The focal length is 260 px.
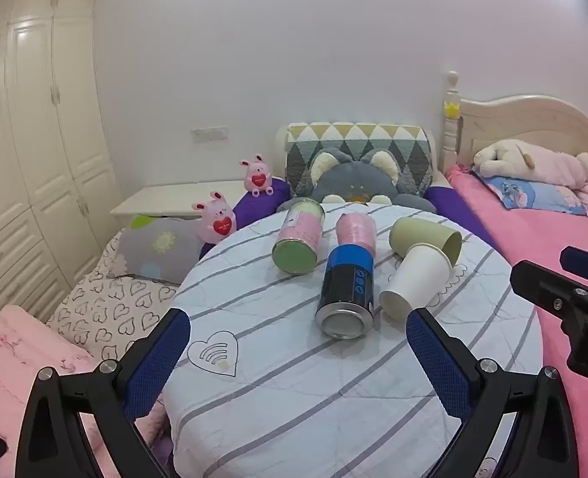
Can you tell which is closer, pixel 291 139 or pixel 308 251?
pixel 308 251

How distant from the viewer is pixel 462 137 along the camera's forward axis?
104.3cm

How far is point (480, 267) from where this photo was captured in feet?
1.151

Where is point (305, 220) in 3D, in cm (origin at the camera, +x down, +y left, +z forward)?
(-2.8, -1.8, 40.3)

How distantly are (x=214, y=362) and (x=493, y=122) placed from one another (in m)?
1.486

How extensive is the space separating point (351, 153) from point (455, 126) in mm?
575

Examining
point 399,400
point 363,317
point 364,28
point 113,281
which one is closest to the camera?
point 399,400

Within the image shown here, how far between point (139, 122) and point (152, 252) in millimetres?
970

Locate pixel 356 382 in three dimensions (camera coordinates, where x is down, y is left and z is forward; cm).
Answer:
(14.7, -6.4, 23.4)

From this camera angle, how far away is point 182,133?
1.386 metres

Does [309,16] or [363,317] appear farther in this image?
[309,16]

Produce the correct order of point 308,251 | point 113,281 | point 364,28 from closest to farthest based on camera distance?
point 308,251 → point 364,28 → point 113,281

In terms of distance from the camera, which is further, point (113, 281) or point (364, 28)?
point (113, 281)

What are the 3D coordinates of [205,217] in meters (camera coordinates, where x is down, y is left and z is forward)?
(-0.060, 0.250, 0.705)

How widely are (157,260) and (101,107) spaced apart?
1.373 metres

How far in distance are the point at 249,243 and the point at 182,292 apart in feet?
0.500

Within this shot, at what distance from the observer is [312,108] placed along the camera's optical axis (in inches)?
46.42

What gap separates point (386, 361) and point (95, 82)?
224.6cm

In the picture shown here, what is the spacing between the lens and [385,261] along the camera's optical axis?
396 millimetres

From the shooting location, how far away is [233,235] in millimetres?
505

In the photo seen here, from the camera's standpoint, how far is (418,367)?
0.235 metres

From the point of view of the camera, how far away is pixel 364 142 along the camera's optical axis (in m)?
1.065

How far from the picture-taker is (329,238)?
0.466m
